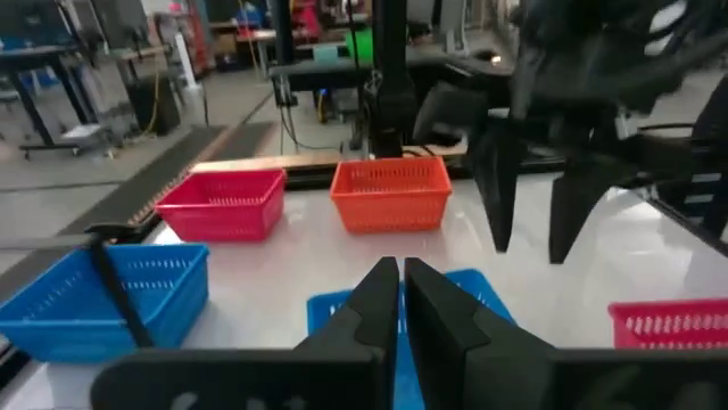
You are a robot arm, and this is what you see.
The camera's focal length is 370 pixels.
If you guide a person facing the camera toward the red basket at (223,206) by clock directions, with 12 straight ahead, is it closer to 9 o'clock or 3 o'clock? -> 3 o'clock
Suppose the right side of the image were blacked out. Would the red basket at (223,206) be hidden? -> no
